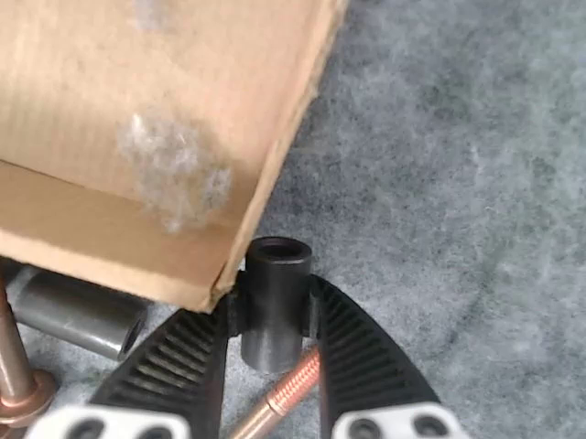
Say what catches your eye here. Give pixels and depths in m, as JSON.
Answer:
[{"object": "dark sleeve", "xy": [273, 315], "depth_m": 0.112}, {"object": "cardboard box", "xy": [138, 230], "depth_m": 0.104}, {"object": "copper bolt", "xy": [286, 392], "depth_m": 0.134}]

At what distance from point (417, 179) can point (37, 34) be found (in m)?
0.119

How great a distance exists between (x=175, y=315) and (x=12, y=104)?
0.081 meters

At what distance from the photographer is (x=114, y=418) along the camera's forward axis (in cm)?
7.3

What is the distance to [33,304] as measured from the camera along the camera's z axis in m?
0.125

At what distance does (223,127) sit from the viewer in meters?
0.118

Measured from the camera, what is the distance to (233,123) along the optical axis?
0.118 meters

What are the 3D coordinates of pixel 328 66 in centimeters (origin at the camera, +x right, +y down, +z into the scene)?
(0.8, -4.5, 12.1)

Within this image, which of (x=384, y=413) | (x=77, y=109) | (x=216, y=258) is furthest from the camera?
(x=77, y=109)

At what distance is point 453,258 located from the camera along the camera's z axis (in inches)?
5.11

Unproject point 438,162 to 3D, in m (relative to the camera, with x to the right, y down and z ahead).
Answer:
(0.041, -0.017, 0.125)

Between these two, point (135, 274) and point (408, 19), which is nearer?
point (135, 274)

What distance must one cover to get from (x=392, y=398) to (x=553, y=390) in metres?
0.089

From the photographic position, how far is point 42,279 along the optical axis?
12.8cm

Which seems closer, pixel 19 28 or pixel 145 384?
pixel 145 384

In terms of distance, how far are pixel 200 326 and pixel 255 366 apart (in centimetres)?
2.6

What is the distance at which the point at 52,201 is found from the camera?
0.107m

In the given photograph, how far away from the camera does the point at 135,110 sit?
0.119 m
